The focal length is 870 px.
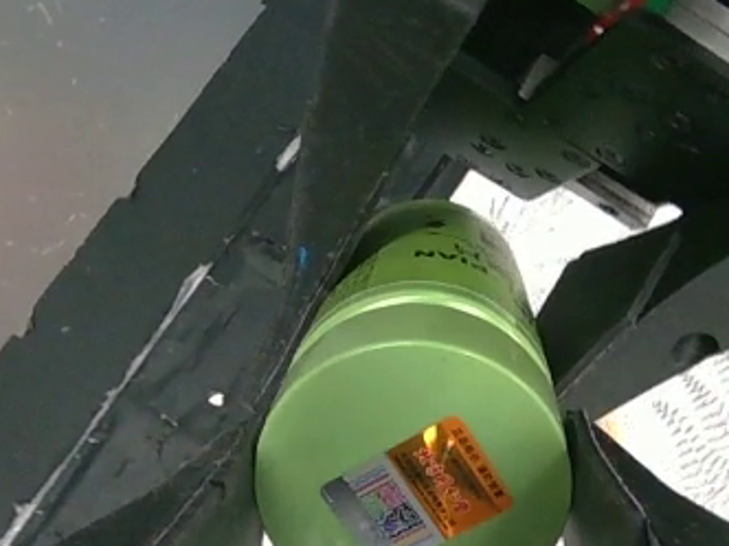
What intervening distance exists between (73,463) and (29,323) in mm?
69

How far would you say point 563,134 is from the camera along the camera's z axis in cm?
17.3

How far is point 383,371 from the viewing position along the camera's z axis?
0.423ft

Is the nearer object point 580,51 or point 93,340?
point 580,51

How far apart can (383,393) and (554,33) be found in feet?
0.25

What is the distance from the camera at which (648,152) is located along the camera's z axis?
159 millimetres

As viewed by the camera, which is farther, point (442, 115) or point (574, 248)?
point (574, 248)

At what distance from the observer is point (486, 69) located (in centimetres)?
17.3

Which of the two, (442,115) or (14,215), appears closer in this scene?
(442,115)

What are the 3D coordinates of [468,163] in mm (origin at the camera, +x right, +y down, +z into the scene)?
(26, -27, 217)

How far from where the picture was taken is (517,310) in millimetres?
158

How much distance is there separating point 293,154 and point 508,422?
1.041 ft

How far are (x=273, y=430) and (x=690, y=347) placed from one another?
83 millimetres

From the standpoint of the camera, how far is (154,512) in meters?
0.10

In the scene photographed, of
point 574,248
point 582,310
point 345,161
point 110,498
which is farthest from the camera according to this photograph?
point 574,248

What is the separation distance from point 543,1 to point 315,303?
0.240 feet

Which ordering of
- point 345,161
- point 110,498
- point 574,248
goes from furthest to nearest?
point 574,248
point 110,498
point 345,161

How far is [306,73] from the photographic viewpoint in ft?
1.46

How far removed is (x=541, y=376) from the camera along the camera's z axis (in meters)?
0.14

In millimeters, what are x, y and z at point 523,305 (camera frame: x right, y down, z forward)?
(31, 7, 167)

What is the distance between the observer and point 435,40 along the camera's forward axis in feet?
0.43

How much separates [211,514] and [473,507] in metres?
0.04

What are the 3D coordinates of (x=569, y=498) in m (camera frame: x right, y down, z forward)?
(0.033, 0.036, 0.133)
